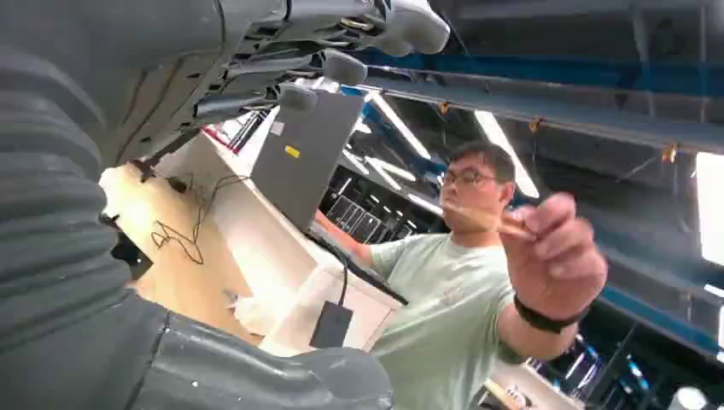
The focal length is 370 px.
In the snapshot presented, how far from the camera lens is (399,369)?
0.800 meters

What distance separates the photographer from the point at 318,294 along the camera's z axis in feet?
1.811

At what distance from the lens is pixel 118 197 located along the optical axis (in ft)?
2.888

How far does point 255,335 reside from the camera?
757 millimetres

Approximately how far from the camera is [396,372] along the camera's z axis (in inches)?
31.62

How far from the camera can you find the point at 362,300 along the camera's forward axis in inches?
23.28

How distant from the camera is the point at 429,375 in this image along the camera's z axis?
773 millimetres

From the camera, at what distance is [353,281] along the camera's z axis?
56.9 centimetres

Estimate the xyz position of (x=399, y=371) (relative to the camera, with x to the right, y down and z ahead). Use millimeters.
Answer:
(85, 356, 799)

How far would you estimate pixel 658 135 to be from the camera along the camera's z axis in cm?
190.7
